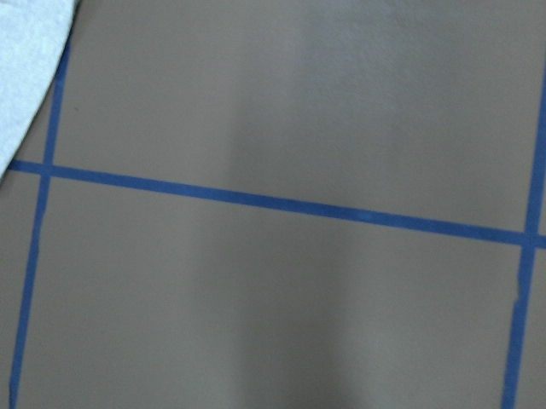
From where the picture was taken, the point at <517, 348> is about 294 mm away.
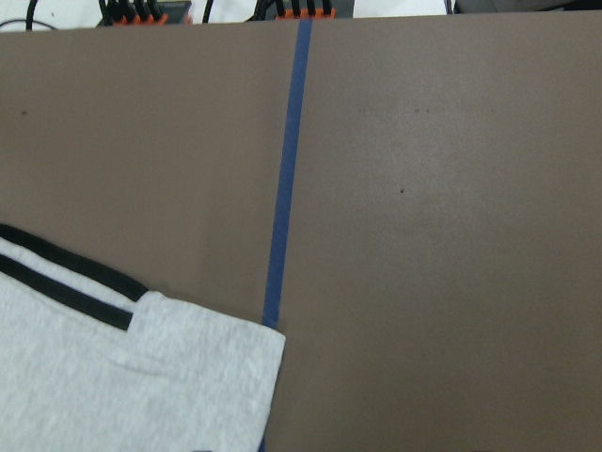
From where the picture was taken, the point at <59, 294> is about 288 mm away.
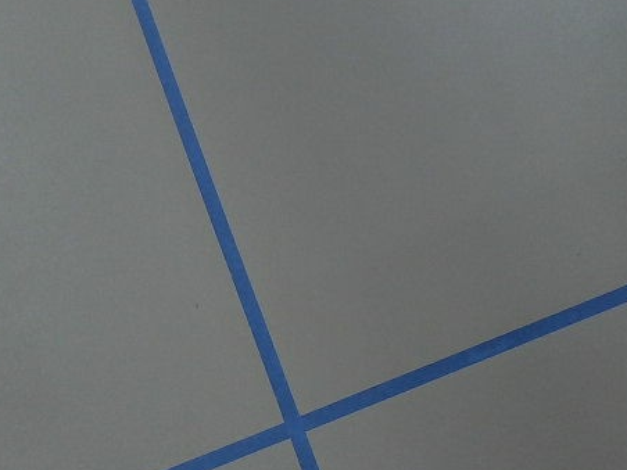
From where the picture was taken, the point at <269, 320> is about 409 mm away.
